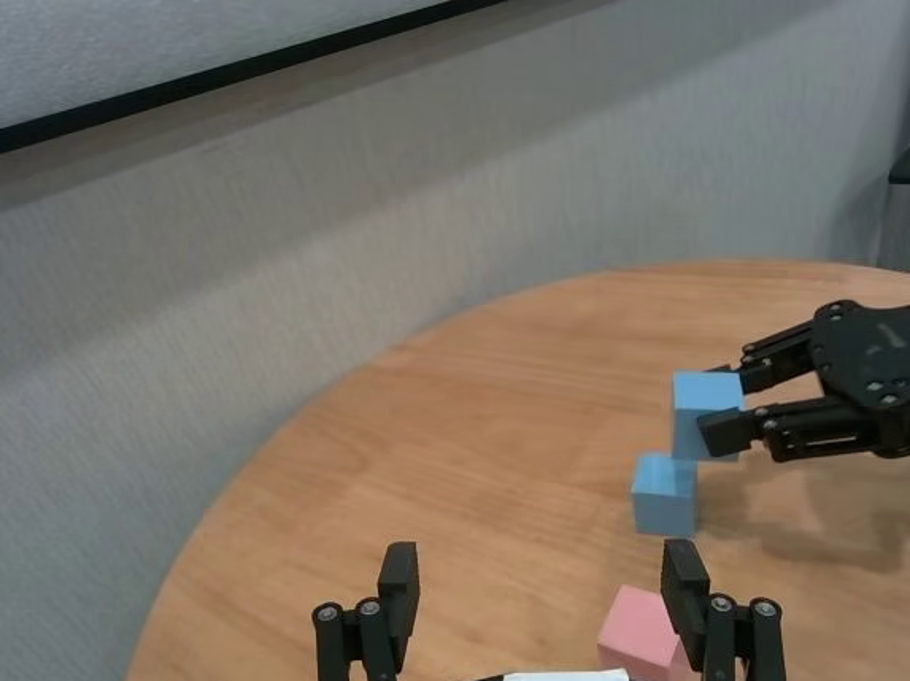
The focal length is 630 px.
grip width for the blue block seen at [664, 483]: 3.0 cm
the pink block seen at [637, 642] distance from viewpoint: 24.3 cm
